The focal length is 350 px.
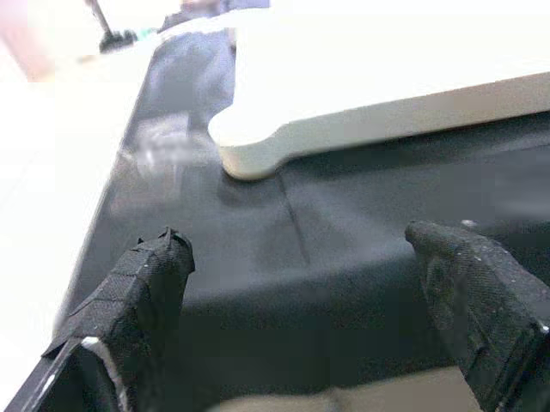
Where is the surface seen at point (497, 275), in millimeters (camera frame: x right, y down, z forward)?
(43, 14, 68)

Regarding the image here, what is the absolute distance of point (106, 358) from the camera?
60mm

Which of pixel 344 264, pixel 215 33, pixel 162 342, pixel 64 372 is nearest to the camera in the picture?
pixel 64 372

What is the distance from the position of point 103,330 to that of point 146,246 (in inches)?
1.09

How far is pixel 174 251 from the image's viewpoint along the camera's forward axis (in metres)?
0.089

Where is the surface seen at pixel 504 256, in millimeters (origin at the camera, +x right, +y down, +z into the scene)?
(48, 11, 74)

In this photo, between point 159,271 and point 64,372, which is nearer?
point 64,372

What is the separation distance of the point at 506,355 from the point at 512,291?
12mm

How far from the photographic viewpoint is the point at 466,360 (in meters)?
0.076

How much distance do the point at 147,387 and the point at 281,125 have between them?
8.05 inches

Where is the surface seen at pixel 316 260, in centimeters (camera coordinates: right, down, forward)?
(2.3, 3.2, 20.7)

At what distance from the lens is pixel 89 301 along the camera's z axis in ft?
0.225

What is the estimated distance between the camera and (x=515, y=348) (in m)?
0.063

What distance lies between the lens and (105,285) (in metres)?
0.071

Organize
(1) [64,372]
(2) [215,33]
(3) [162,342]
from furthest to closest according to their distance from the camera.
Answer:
1. (2) [215,33]
2. (3) [162,342]
3. (1) [64,372]

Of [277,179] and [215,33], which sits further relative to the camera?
[215,33]

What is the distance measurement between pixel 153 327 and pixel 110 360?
13 mm

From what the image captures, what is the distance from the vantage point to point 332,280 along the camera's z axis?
20.2 cm

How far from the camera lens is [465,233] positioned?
87 millimetres

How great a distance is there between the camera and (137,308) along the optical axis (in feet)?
0.224

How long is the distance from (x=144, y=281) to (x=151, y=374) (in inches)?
0.78

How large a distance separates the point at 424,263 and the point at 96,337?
0.262ft

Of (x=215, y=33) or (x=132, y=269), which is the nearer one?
(x=132, y=269)
